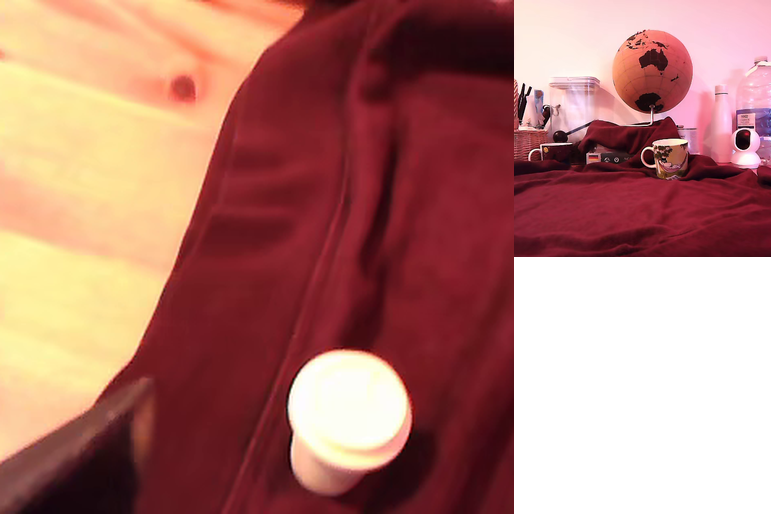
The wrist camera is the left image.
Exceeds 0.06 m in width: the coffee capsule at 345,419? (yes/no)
No
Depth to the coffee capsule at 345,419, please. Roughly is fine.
It's about 21 cm away.
